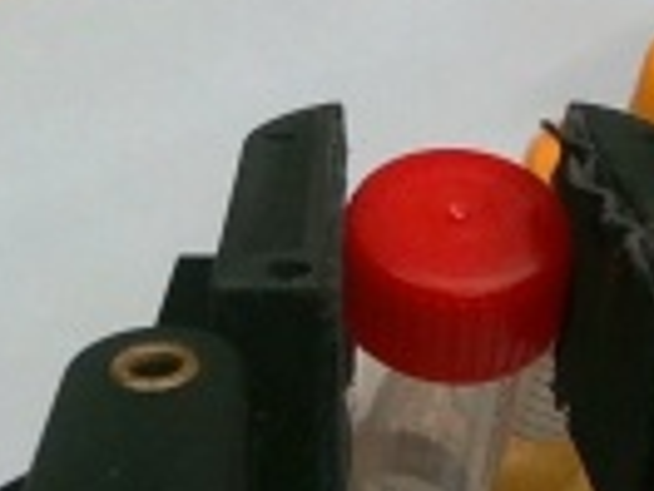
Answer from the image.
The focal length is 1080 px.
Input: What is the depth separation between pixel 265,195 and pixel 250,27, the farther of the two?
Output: ~26.9 cm
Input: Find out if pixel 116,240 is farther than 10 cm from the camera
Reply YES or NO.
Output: YES
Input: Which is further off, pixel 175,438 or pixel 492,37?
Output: pixel 492,37
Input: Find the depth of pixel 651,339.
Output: ~7.6 cm
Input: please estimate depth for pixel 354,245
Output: ~9.1 cm
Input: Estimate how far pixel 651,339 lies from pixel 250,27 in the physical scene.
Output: ~29.5 cm
